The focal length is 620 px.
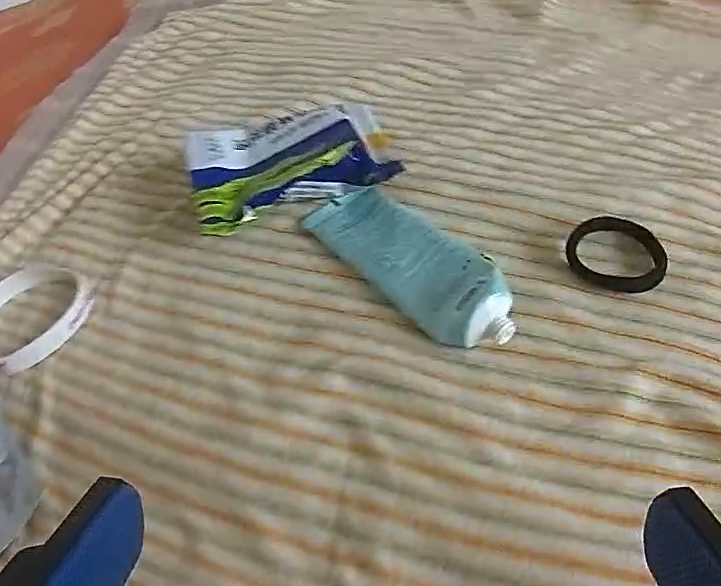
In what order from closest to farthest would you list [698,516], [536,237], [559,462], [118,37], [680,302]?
1. [698,516]
2. [559,462]
3. [680,302]
4. [536,237]
5. [118,37]

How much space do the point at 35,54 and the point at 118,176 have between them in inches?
14.62

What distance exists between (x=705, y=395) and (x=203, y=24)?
42.3 cm

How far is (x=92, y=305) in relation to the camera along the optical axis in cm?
27.0

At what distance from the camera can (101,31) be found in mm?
542

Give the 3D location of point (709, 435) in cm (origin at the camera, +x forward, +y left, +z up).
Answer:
(18.1, -11.8, -4.8)

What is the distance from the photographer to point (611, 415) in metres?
0.194

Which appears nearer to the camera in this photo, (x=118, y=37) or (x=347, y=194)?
(x=347, y=194)

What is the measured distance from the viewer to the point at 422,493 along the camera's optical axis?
189 millimetres

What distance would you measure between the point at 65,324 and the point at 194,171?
9.2 centimetres

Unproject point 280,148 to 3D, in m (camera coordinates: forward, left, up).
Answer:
(0.285, 0.038, 0.068)

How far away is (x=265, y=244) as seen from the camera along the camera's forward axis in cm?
27.4

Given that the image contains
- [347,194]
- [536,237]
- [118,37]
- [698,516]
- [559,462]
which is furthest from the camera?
[118,37]

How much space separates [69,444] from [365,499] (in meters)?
0.124

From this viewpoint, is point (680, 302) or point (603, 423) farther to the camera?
point (680, 302)

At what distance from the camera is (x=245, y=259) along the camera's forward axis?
0.887 ft

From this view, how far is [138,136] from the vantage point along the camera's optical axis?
1.147 feet

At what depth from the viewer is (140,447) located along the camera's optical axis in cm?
21.8

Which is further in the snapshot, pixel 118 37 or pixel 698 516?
pixel 118 37

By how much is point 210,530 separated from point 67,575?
0.122m

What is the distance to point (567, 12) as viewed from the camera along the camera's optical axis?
367mm

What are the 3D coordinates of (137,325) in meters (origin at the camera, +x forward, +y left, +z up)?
(0.257, 0.098, -0.014)

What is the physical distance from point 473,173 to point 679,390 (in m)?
0.137
